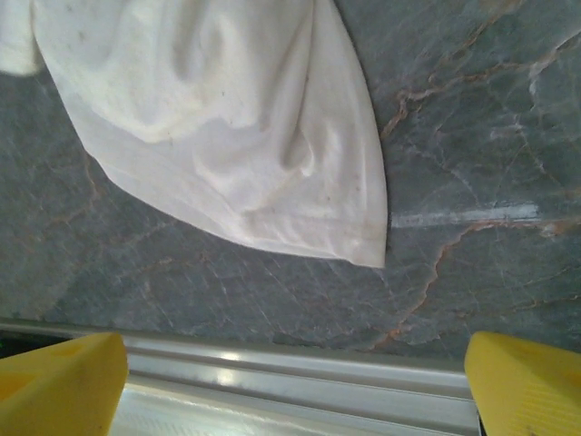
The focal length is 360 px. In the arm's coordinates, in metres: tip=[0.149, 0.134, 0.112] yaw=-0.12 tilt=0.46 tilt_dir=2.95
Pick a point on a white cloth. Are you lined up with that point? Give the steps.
White cloth: at (224, 111)
Where the gripper would land: (383, 215)
Gap right in the picture ≈ -0.080 m
Gap up in the picture ≈ 0.046 m
Picture right, in the arm's axes = (cos(yaw), sin(yaw)) = (cos(-0.12), sin(-0.12)) = (0.993, -0.120)
Picture up, in the arm's axes = (-sin(yaw), cos(yaw)) = (0.120, 0.993)
Move = gap right × picture right + gap up × picture up = -0.080 × (0.993, -0.120) + 0.046 × (0.120, 0.993) = (-0.074, 0.055) m
Target = tip + move = (0.149, 0.134) + (-0.074, 0.055) = (0.075, 0.189) m
Distance to move = √((-0.074)² + 0.055²) = 0.092 m
Lined up (within 0.02 m)? 0.092 ≥ 0.02, so no
